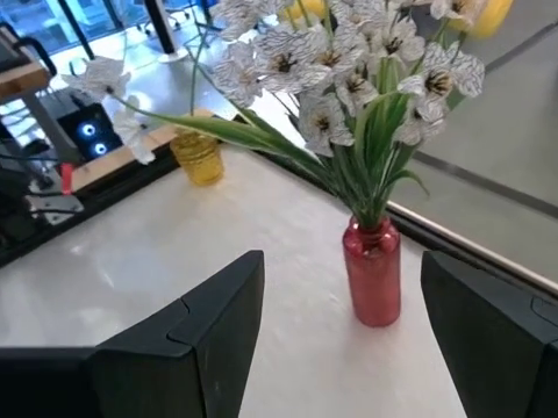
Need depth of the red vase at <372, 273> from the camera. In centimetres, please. ~34.2 centimetres
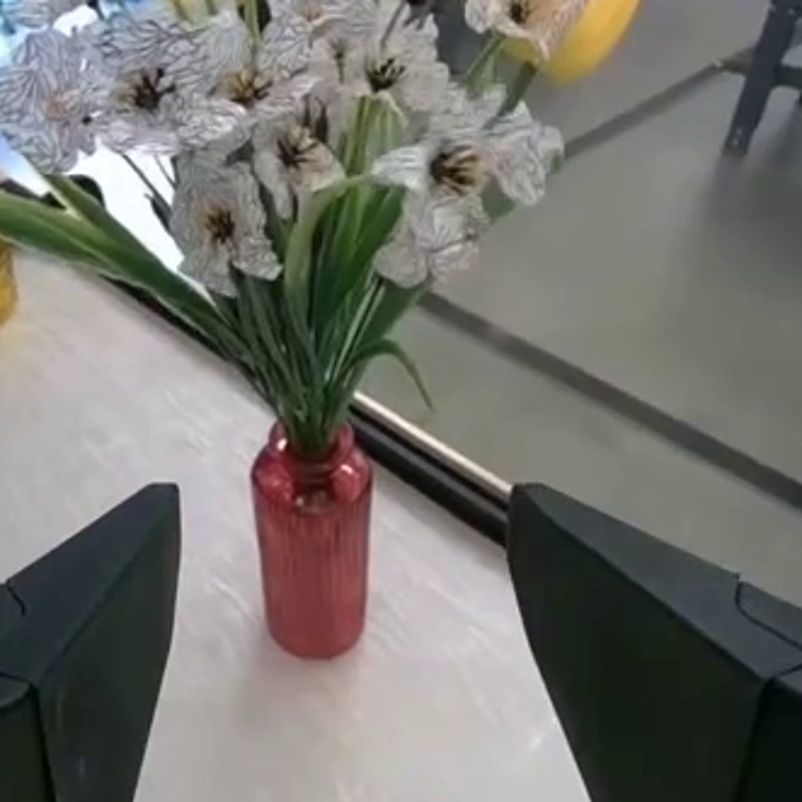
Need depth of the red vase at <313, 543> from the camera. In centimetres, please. ~34.0 centimetres
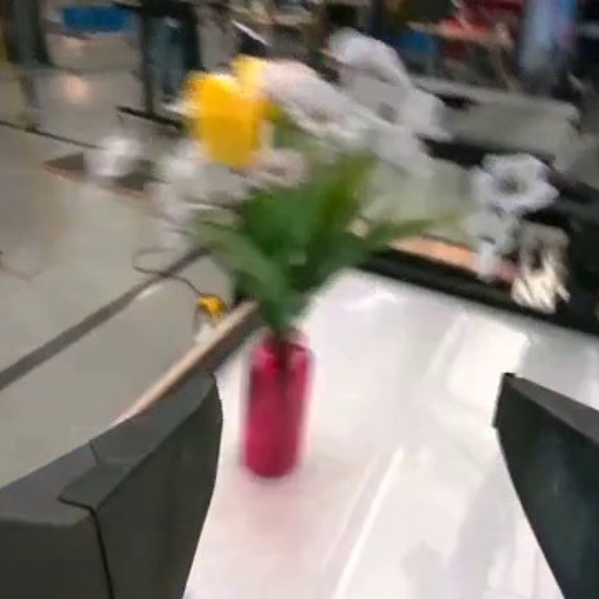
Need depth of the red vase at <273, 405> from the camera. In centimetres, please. ~42.8 centimetres
